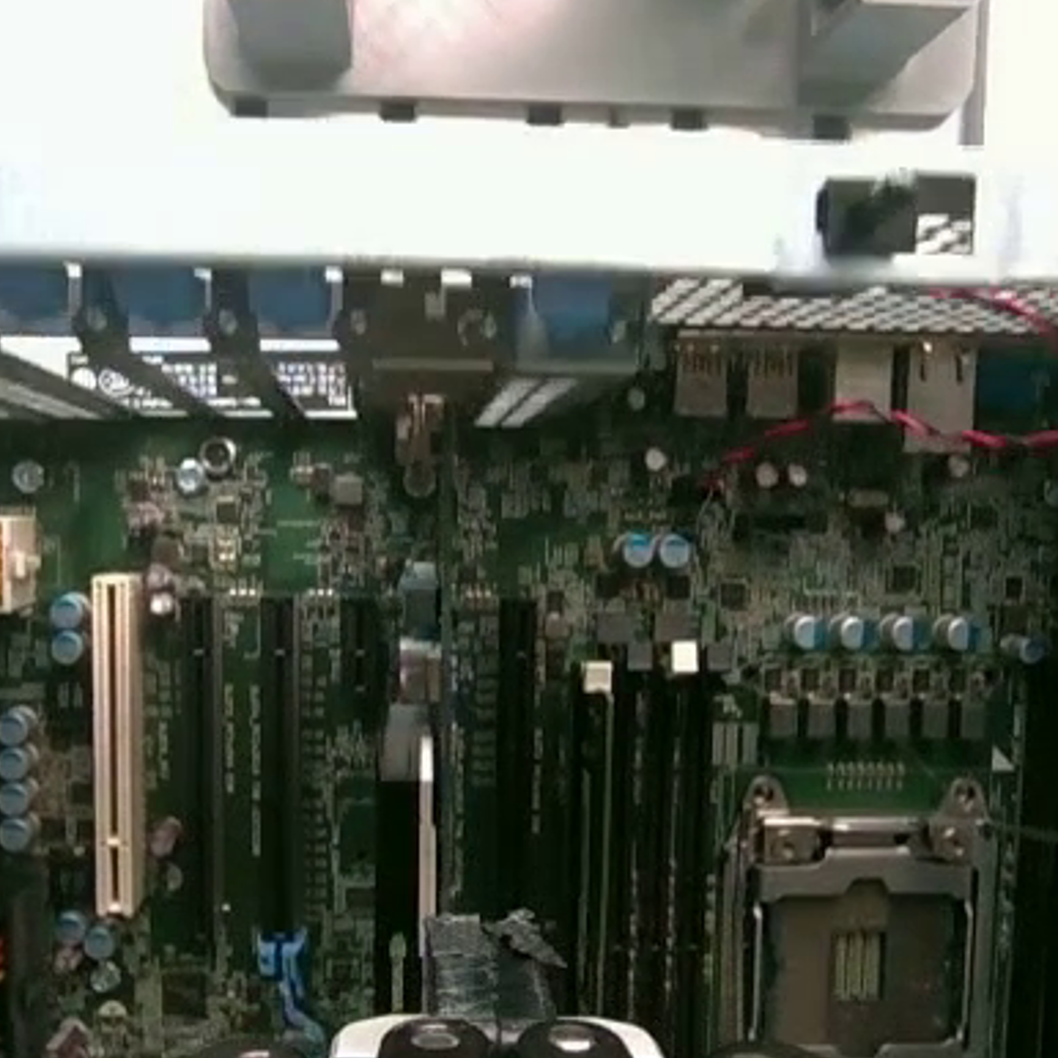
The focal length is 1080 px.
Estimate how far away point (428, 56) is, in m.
0.286
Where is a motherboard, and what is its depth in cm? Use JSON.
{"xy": [590, 694], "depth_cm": 26.5}
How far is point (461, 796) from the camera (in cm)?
28.4
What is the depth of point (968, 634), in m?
0.282
